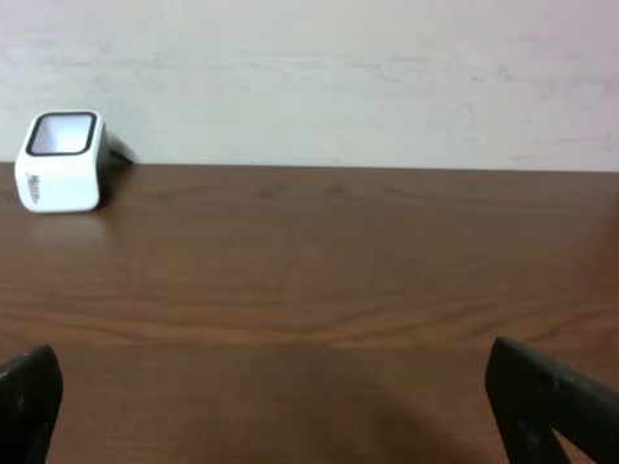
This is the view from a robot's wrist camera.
[request] Please report the distance between the lens and the surface at [566, 94].
1. 18.2 cm
2. 56.9 cm
3. 26.6 cm
4. 38.9 cm
[reply] 2. 56.9 cm
[request] Tell which is farther away: the surface at [66, 438] or the surface at [200, 249].
1. the surface at [200, 249]
2. the surface at [66, 438]
[reply] 1. the surface at [200, 249]
[request] Depth-wise, the surface at [102, 379] or the surface at [535, 437]: which comes first?
1. the surface at [535, 437]
2. the surface at [102, 379]
[reply] 1. the surface at [535, 437]
[request] how far away is the surface at [506, 228] from the camera in this shot
1. 27.8 cm
2. 82.5 cm
3. 142.3 cm
4. 47.9 cm
[reply] 4. 47.9 cm
